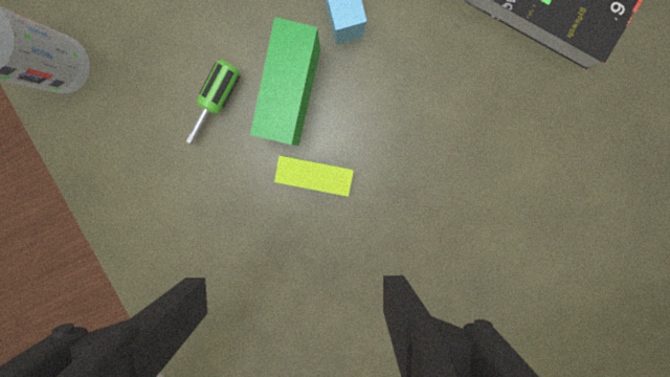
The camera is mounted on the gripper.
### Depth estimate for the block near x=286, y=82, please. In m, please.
approximately 0.291 m

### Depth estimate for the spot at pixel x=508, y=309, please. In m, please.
approximately 0.374 m

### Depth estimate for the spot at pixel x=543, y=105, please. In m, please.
approximately 0.349 m

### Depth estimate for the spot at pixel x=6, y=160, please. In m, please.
approximately 1.167 m

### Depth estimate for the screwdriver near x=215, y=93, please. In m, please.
approximately 0.327 m

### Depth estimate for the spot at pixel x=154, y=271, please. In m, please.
approximately 0.372 m

